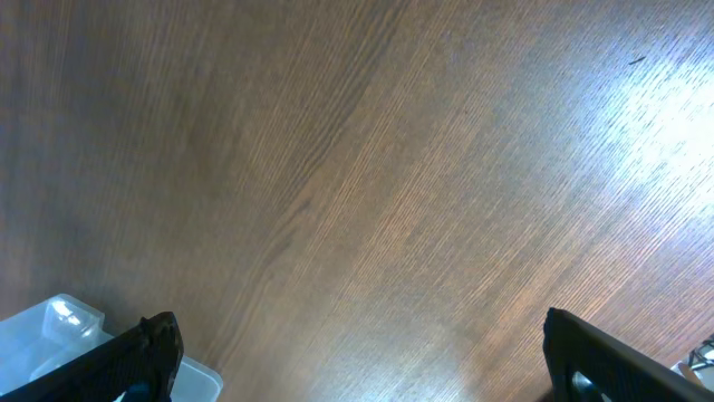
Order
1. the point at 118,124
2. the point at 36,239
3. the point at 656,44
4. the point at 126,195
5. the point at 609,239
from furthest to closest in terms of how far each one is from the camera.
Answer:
the point at 36,239
the point at 126,195
the point at 118,124
the point at 609,239
the point at 656,44

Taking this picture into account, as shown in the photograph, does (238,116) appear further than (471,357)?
No

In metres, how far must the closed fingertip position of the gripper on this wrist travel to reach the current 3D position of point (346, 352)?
0.332

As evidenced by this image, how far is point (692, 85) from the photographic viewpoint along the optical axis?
26.7cm

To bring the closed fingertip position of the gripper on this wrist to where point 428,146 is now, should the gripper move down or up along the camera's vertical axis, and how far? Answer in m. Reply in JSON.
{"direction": "up", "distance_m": 0.080}

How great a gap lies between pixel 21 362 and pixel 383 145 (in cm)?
53.4

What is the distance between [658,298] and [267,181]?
37.4 centimetres

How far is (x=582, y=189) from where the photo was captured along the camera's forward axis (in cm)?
30.3

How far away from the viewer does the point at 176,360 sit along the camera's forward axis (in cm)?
9.7

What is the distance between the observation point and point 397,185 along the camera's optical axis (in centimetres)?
32.9

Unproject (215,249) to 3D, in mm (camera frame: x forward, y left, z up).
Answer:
(385, 147, -53)

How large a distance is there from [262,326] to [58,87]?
0.322m

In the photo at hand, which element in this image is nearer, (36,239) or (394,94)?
(394,94)

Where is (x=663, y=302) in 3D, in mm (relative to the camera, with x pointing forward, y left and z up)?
(321, -277, -92)

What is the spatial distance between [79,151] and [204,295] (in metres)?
0.201

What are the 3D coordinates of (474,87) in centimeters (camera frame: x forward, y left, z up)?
(29.3, -9.8, 9.1)

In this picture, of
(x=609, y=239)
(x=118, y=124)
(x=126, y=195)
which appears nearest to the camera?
(x=609, y=239)

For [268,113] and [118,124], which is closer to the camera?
[268,113]

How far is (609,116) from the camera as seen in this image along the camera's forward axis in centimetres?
28.3

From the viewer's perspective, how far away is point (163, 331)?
0.292ft

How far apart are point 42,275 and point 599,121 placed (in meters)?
0.618

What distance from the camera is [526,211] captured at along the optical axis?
1.040 ft

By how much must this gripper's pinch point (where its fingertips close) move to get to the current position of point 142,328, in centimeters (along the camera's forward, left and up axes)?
(-1.2, 4.9, 0.5)

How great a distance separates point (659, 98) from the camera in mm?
273

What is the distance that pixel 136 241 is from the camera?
1.312ft

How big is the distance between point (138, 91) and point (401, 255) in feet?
0.972

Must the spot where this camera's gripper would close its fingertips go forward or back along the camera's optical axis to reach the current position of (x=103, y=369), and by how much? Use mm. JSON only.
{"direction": "back", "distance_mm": 25}
